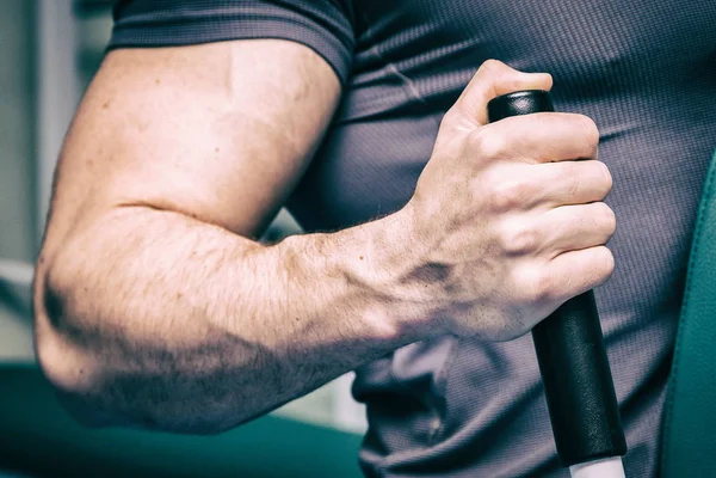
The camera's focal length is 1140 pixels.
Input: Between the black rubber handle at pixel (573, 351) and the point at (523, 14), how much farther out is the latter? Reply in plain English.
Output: The camera's distance to the point at (523, 14) is greater than its distance to the black rubber handle at pixel (573, 351) by 7.1 cm.
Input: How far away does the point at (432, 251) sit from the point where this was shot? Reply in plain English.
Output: The point at (432, 251) is at a depth of 46.0 cm.
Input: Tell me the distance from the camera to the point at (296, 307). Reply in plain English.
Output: The point at (296, 307) is at a depth of 49.2 cm.
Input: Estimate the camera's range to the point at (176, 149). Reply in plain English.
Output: Along the camera's viewing axis, the point at (176, 149) is 53.6 cm out.
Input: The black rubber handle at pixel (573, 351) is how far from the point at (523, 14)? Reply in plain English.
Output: The direct distance between the point at (523, 14) and the black rubber handle at pixel (573, 351) works out to 16.2 cm.
